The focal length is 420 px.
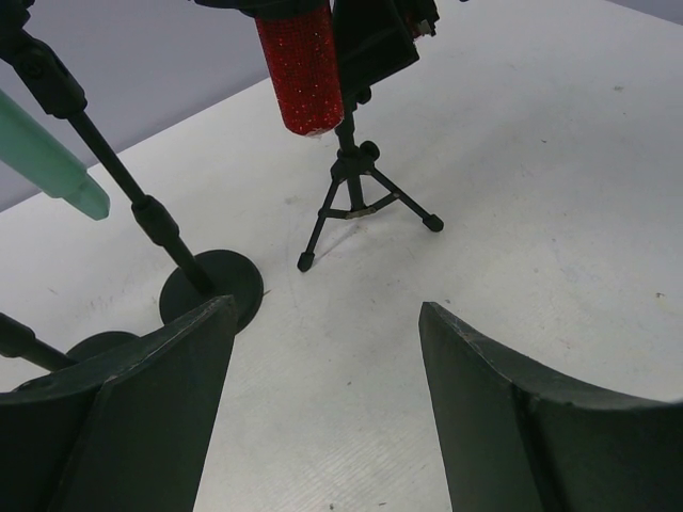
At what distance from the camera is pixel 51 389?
0.07m

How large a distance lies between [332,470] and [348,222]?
0.26 meters

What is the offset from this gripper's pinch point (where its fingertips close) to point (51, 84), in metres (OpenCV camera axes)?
(-0.156, -0.116, 0.083)

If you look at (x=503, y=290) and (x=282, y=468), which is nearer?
(x=282, y=468)

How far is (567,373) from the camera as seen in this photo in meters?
0.35

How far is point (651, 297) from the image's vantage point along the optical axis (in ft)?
1.25

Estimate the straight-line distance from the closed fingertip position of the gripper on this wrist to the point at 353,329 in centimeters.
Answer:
26.0

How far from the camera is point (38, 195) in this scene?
58.4 centimetres

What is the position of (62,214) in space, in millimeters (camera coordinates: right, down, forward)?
(-369, -61, 554)

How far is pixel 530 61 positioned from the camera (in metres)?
0.60

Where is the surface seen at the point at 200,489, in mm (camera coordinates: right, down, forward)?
(-114, 187, 341)

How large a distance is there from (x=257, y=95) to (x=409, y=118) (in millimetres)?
243

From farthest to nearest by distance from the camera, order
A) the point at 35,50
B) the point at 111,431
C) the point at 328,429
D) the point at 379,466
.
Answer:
the point at 328,429
the point at 379,466
the point at 35,50
the point at 111,431

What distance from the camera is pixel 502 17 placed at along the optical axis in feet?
2.23

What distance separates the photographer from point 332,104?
0.24m

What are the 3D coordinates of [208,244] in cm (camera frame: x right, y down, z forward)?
(-15.2, -1.9, 48.8)

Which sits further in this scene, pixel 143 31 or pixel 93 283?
pixel 143 31

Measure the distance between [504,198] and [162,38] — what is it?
0.49m

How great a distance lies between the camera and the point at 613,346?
36.1 cm

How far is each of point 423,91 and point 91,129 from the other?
1.515ft

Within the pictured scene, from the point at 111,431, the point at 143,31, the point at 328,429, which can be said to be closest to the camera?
the point at 111,431

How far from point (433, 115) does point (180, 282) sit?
0.39 meters

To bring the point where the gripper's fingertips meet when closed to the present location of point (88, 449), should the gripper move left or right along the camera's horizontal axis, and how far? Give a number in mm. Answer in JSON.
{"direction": "left", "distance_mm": 35}

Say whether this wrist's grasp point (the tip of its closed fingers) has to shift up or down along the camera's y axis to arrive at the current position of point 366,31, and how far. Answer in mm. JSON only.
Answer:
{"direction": "up", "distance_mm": 164}

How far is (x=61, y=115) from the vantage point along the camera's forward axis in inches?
9.67

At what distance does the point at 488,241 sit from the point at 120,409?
41.6 centimetres

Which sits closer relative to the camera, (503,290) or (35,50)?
(35,50)
